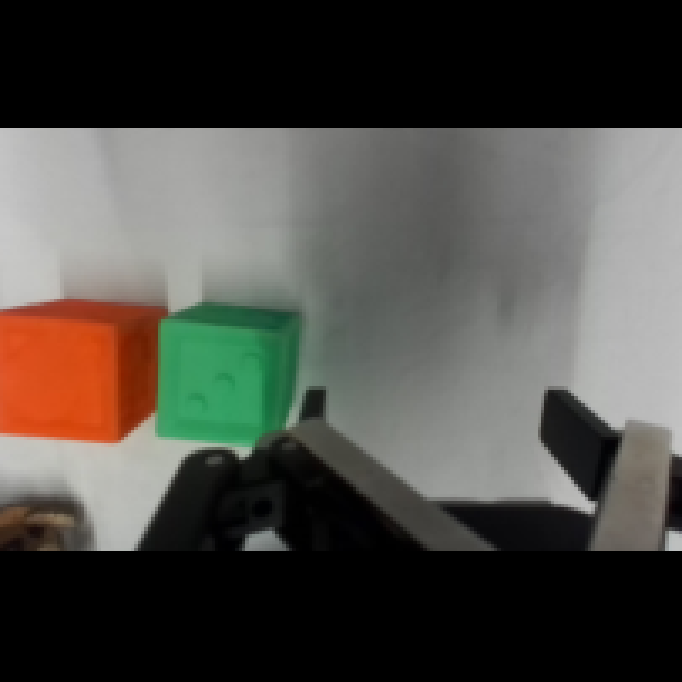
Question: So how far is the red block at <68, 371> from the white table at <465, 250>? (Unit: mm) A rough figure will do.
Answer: The vector from the red block at <68, 371> to the white table at <465, 250> has a length of 187 mm.

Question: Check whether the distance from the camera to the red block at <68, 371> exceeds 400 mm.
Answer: no

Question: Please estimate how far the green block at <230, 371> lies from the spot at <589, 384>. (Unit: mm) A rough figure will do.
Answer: As the crow flies, the green block at <230, 371> to the spot at <589, 384> is 189 mm.

